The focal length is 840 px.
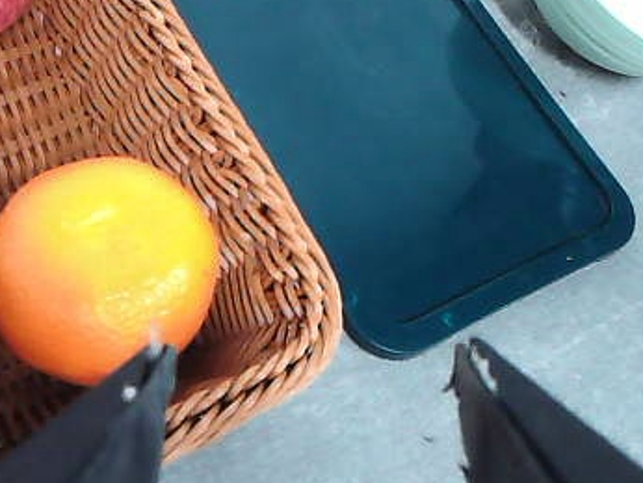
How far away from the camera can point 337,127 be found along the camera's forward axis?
15.57 inches

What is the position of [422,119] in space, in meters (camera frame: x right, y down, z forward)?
(0.050, -0.060, 0.411)

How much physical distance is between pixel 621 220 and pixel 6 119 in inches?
11.22

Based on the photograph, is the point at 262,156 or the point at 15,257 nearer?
the point at 15,257

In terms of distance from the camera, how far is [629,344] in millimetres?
390

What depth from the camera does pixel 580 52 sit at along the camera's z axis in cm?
45.2

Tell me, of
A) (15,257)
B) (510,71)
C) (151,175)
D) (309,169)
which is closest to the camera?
(15,257)

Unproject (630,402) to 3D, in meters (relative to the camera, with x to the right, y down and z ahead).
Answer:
(0.135, 0.069, 0.377)

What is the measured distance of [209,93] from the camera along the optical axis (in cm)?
31.5

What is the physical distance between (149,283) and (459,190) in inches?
7.10

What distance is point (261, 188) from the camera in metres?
0.302

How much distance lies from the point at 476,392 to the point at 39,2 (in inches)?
12.56

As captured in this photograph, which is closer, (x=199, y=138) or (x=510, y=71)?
(x=199, y=138)

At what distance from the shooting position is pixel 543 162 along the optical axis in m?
0.418

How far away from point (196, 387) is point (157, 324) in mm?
26

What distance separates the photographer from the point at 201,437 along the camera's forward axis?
0.852 ft

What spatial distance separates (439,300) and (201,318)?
12.4 cm

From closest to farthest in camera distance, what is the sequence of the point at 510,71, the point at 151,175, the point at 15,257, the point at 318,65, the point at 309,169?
the point at 15,257 → the point at 151,175 → the point at 309,169 → the point at 318,65 → the point at 510,71

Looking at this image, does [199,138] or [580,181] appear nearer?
[199,138]

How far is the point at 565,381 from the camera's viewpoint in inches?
14.66

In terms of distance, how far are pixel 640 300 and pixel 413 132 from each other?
0.433 ft

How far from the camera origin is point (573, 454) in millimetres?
95

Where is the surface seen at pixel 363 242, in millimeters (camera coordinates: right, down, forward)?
(18, 0, 373)
